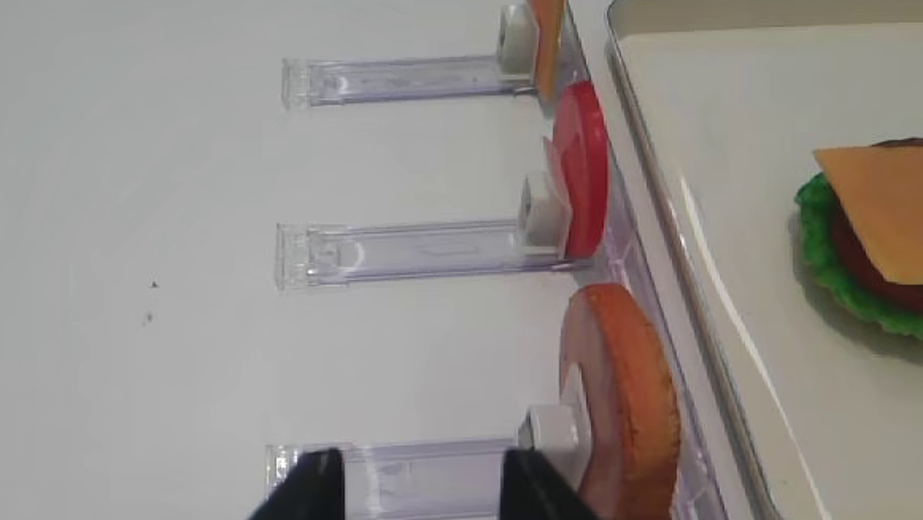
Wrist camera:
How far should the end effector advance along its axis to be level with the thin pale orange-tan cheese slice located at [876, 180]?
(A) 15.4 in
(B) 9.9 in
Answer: B
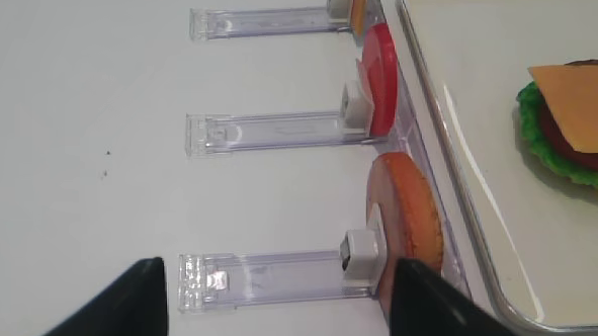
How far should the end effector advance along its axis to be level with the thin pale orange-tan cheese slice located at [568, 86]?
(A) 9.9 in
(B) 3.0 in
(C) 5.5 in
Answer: A
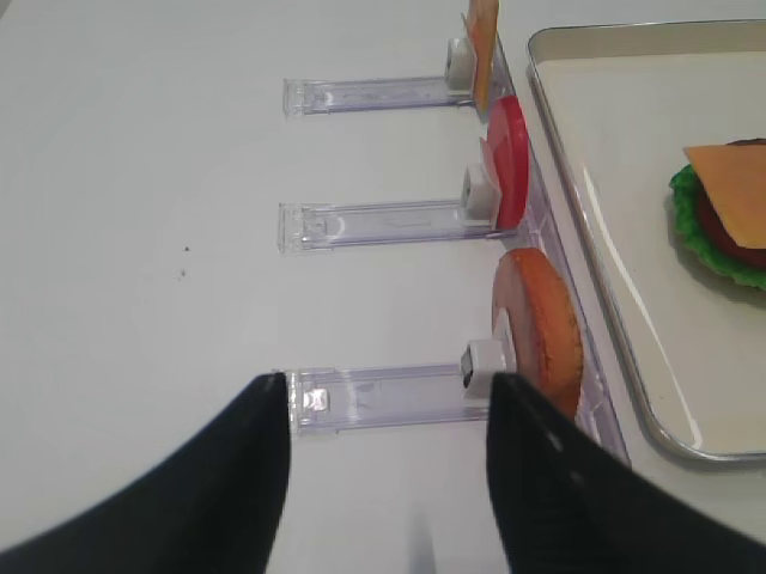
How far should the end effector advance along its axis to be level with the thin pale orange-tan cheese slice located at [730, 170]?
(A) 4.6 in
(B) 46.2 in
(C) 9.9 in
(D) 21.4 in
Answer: C
